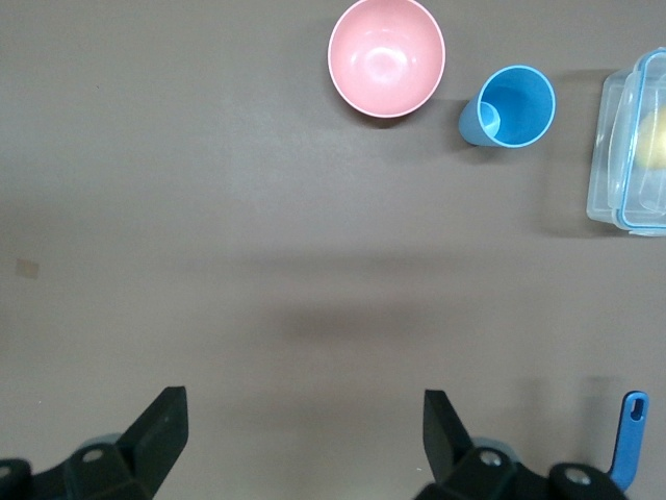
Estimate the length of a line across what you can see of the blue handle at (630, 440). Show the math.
True size ≈ 3.2 cm
Opposite edges: (616, 438), (642, 443)
Apparent size = √((642 - 616)² + (443 - 438)²) = 26 px
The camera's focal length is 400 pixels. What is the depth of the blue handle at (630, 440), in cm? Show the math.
Distance from the camera = focal length × true size / apparent size = 400 × 3.2 / 26 = 49.2 cm
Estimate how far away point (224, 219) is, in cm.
53.8
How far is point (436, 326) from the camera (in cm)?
56.8
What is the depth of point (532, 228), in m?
0.55
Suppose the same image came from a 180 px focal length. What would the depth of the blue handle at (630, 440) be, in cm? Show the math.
Distance from the camera = focal length × true size / apparent size = 180 × 3.2 / 26 = 22.2 cm
